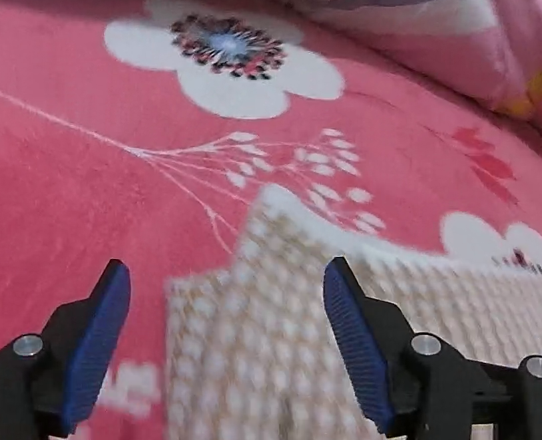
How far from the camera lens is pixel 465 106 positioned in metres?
0.533

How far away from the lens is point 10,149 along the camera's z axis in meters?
0.230

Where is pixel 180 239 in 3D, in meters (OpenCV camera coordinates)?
(-0.055, 0.012, 0.244)

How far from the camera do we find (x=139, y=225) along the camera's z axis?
0.237m

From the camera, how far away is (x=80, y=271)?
0.205 metres

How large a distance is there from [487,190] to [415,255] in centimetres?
25.4

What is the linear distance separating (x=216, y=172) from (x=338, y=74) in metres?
0.231

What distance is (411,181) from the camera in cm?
37.6

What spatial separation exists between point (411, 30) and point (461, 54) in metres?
0.079

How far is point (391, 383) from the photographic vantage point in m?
0.075

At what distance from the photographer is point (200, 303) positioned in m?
0.190

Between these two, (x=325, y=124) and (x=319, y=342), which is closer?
(x=319, y=342)

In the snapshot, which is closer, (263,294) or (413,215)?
(263,294)

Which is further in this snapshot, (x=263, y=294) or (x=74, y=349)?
(x=263, y=294)

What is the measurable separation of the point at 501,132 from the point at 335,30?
293 millimetres

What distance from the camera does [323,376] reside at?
0.584 ft

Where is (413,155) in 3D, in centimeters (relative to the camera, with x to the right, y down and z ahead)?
(15.0, -6.4, 40.5)
